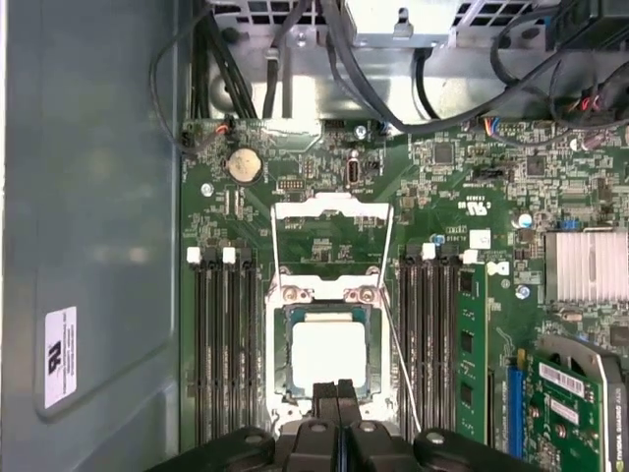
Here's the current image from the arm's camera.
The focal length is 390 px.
Tell me how far into the scene the spot at pixel (x=385, y=198) sits, measured from the camera. Give it in inches.
=> 9.5 in from the camera.
Tell me how far into the scene the cpu cover at (x=330, y=205) sits, measured from the camera. Give it in inches.
=> 9.4 in from the camera.
Tell me how far into the scene the spot at pixel (x=475, y=149) sits, measured from the camera. Give it in inches.
=> 9.5 in from the camera.
